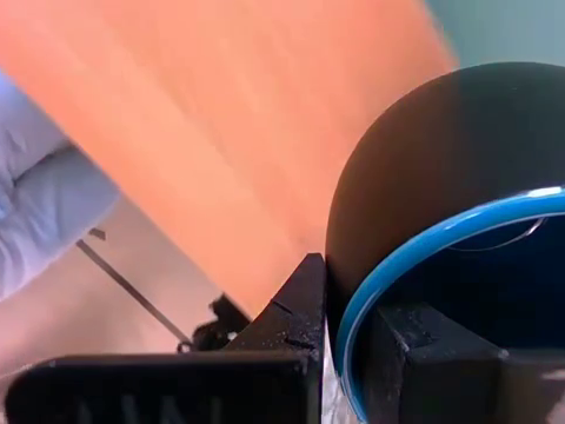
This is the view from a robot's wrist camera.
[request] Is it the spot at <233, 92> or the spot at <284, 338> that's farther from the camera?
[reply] The spot at <233, 92>.
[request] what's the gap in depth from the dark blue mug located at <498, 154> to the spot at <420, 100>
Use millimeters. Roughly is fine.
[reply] 26 mm.
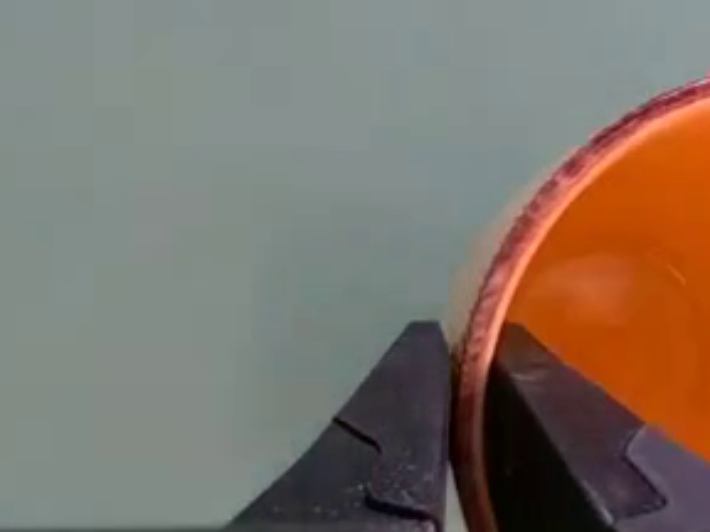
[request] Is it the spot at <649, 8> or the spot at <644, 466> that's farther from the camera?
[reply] The spot at <649, 8>.
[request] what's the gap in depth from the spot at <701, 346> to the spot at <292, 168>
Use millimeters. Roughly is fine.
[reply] 96 mm.
